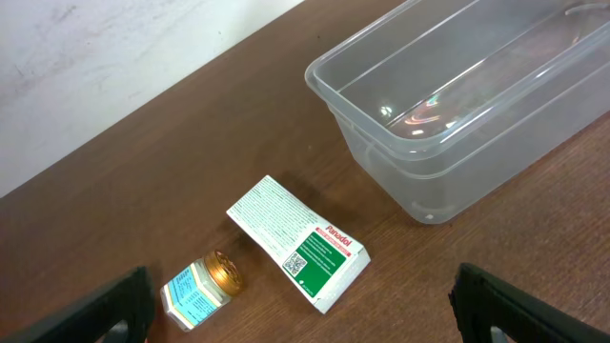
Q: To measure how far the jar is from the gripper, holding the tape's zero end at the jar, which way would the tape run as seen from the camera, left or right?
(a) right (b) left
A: a
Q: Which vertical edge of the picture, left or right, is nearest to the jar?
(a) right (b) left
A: b
